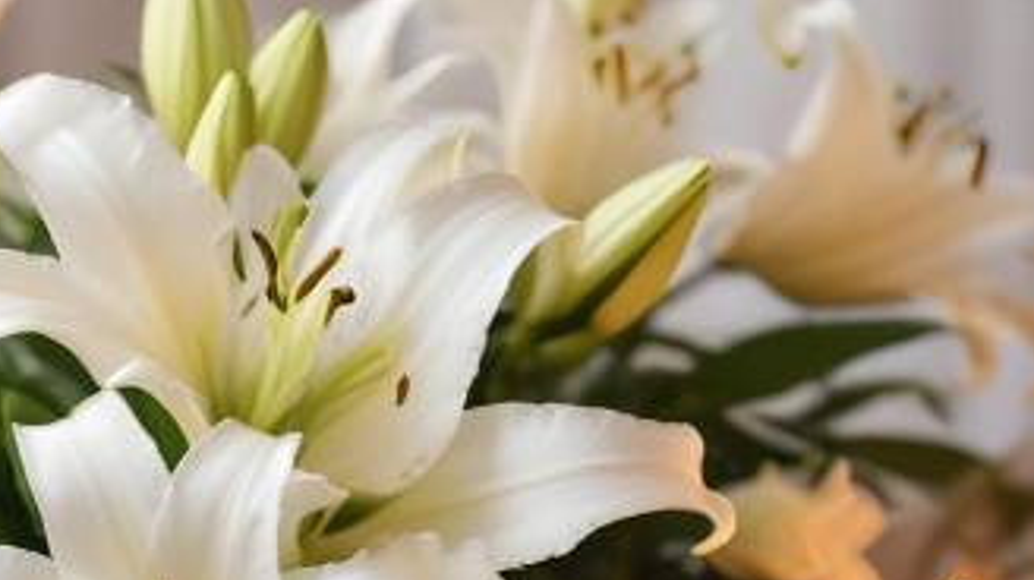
Query: What's the depth of the lily petal located at (x=546, y=483) in this frame (meters)?
Result: Roughly 1.21 meters.
Query: What's the depth to the white lily flower located at (x=304, y=342) (meters)?
Result: Roughly 1.21 meters.
Query: Which is at a greater distance from the camera, the spot at pixel (x=238, y=187) or the spot at pixel (x=764, y=446)?
Result: The spot at pixel (x=764, y=446).
